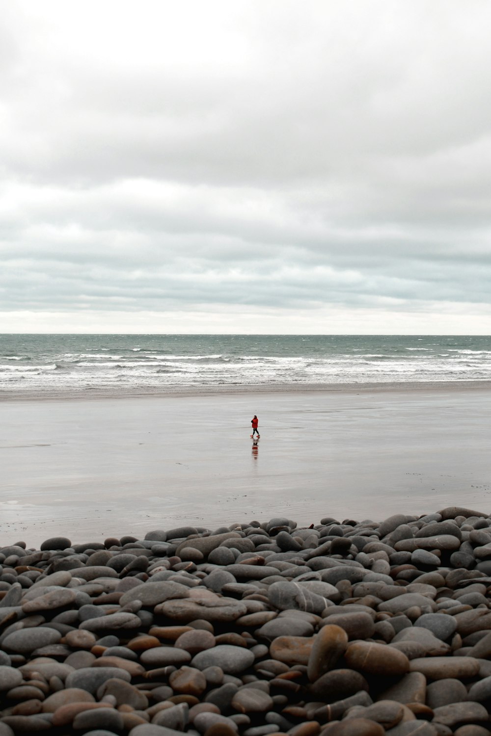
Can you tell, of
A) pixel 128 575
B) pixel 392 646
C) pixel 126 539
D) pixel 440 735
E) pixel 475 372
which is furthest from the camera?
pixel 475 372

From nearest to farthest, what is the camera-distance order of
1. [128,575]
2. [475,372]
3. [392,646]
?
1. [392,646]
2. [128,575]
3. [475,372]

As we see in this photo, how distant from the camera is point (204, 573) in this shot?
5.37 metres

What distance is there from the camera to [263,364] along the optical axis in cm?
5319

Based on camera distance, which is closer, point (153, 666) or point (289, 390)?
point (153, 666)

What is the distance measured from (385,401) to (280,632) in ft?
67.7

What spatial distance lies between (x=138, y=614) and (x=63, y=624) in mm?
484

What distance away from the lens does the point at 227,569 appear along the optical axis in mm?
5234

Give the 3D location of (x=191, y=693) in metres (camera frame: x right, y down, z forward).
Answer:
(-0.29, 1.73, 3.56)

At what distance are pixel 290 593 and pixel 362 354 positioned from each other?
67.9 metres

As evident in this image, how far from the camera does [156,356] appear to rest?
6175 cm

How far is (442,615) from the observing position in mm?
4180

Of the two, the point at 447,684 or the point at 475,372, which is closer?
the point at 447,684

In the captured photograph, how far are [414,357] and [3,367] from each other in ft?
125

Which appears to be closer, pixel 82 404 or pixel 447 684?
pixel 447 684

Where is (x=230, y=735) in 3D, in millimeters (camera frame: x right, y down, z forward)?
(-71, 1737, 3162)

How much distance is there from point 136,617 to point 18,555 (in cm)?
249

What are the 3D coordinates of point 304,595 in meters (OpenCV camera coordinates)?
(0.40, 1.54, 4.53)

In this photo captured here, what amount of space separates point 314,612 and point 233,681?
95 centimetres

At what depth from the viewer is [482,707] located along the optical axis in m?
3.31

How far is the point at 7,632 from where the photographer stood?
4.17m

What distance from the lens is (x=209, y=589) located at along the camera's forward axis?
4.93 m

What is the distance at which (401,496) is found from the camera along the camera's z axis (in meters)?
9.21
